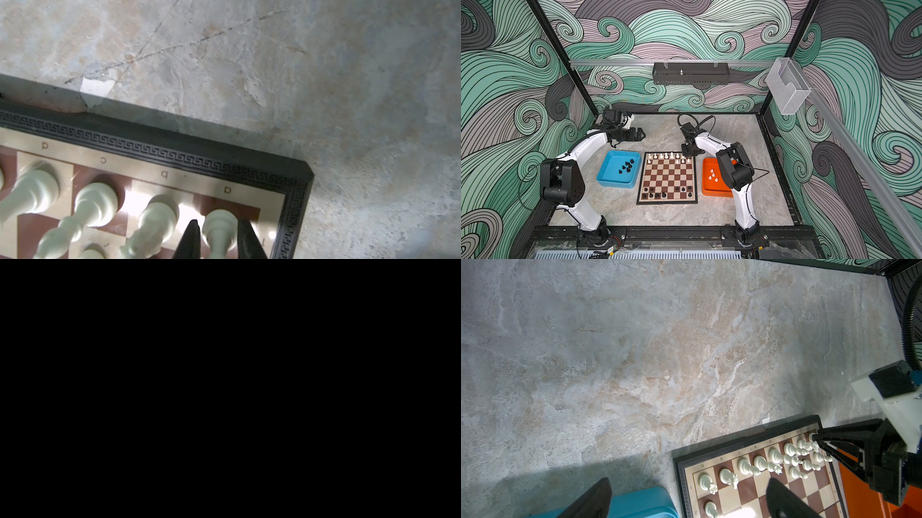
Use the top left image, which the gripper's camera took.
Estimate the distance between the fingertips and the white rook at x=218, y=237. (in cm) Digits only. Answer: 0.4
